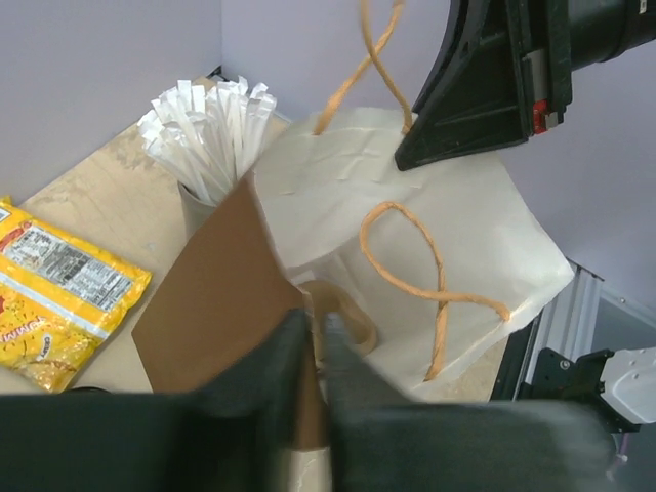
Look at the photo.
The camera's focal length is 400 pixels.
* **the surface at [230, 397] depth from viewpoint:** 7.1 centimetres.
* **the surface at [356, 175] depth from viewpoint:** 25.4 centimetres.
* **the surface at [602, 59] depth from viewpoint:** 22.8 centimetres.
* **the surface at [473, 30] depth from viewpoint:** 21.0 centimetres.
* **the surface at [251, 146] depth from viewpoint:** 46.1 centimetres.
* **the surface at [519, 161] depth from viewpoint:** 63.1 centimetres.
